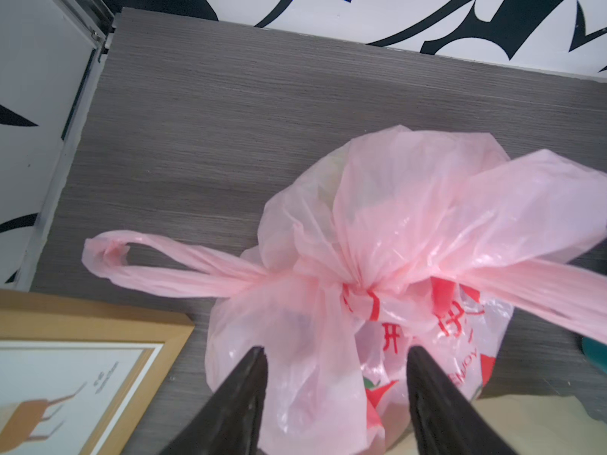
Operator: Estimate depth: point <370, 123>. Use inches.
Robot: 11.2 inches
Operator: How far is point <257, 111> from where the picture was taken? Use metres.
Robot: 0.290 metres
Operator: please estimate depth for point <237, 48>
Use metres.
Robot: 0.309 metres
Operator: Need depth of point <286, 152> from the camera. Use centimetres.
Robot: 27.8 centimetres
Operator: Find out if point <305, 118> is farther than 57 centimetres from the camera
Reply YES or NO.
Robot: NO
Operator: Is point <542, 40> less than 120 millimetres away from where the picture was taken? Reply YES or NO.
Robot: NO
